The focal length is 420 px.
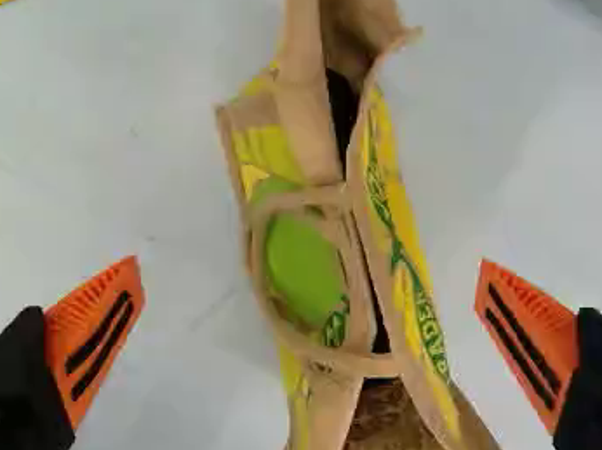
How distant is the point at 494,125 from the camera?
60.1 cm

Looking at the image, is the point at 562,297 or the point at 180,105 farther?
the point at 562,297

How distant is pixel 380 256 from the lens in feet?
1.105

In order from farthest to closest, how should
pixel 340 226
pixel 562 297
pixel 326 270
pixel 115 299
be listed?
1. pixel 562 297
2. pixel 326 270
3. pixel 340 226
4. pixel 115 299

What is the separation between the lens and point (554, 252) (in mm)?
645

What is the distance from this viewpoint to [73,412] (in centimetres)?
13.5

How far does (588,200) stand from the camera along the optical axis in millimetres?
630

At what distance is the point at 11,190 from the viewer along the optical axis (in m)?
0.590

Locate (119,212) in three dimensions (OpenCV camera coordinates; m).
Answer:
(-0.260, -0.020, 0.604)

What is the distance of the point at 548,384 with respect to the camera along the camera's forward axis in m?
0.132

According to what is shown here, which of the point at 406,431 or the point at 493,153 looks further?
the point at 493,153

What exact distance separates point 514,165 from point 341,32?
40.7cm

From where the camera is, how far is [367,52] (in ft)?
1.097

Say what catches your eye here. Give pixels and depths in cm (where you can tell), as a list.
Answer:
- bag (408, 252)
- looped handle (263, 271): 54.8 cm

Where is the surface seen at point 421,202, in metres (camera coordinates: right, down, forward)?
(0.180, -0.035, 0.619)

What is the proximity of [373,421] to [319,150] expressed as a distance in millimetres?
361

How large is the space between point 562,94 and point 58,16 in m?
0.728

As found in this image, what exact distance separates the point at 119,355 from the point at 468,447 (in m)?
0.501
